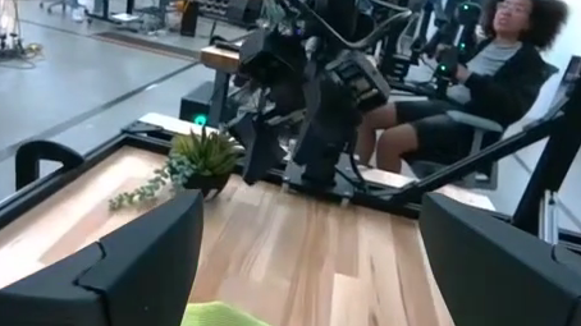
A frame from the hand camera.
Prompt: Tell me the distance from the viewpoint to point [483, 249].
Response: about 0.081 metres

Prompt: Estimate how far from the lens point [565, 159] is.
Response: about 0.666 metres

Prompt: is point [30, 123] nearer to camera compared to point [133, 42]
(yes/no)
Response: yes

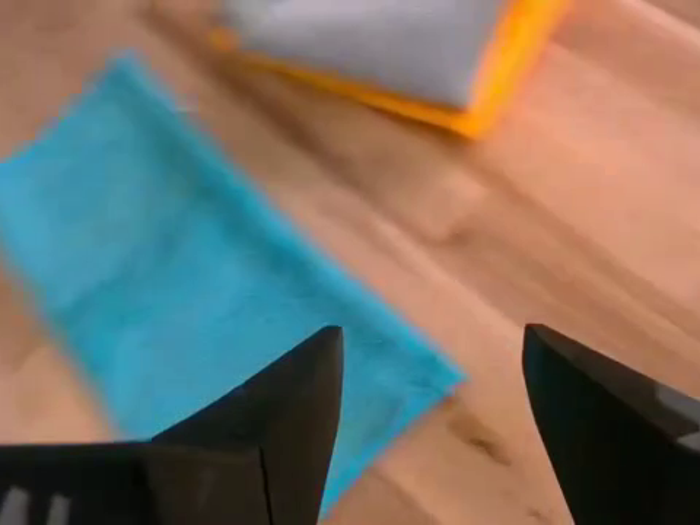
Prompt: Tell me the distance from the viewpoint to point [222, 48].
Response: about 0.308 metres

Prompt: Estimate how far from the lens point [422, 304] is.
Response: about 0.230 metres

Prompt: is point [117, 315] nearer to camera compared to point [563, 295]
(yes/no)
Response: no

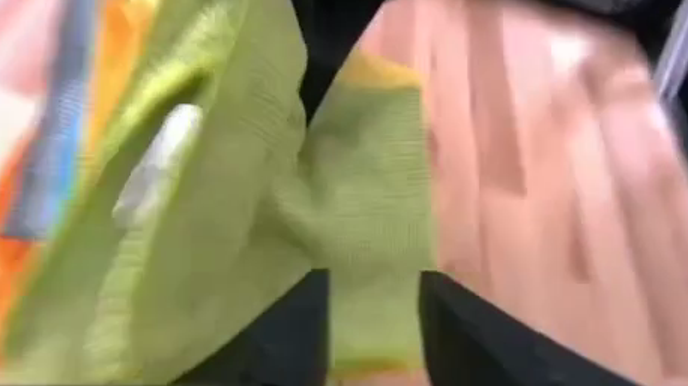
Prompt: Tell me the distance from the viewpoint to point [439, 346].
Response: about 0.088 metres

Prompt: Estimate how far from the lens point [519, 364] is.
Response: about 0.064 metres

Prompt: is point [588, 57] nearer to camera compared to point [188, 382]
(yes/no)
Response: no

